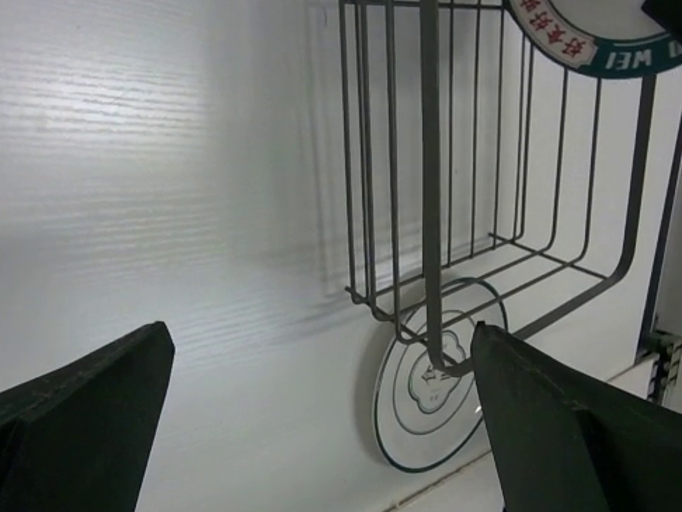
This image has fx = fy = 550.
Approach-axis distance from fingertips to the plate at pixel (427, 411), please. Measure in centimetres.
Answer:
roughly 13.8cm
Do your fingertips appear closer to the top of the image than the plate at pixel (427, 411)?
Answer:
yes
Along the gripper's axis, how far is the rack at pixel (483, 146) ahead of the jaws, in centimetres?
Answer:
roughly 29.5cm
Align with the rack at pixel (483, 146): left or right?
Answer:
right
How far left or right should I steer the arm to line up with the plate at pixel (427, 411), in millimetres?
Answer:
right 84mm
